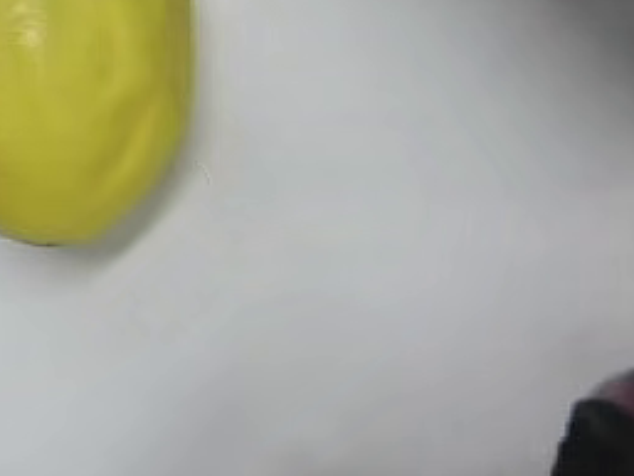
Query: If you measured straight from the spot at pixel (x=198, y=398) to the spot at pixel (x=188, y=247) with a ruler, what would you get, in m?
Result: roughly 0.036 m
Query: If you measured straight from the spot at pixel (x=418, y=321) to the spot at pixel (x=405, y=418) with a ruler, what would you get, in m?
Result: roughly 0.023 m
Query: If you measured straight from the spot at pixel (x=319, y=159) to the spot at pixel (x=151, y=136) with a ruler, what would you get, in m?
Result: roughly 0.060 m
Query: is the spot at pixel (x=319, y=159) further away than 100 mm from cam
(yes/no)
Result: yes
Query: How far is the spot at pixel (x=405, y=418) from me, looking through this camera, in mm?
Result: It's roughly 288 mm from the lens.
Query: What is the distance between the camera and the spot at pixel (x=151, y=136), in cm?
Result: The camera is 23.0 cm from the spot at pixel (x=151, y=136).
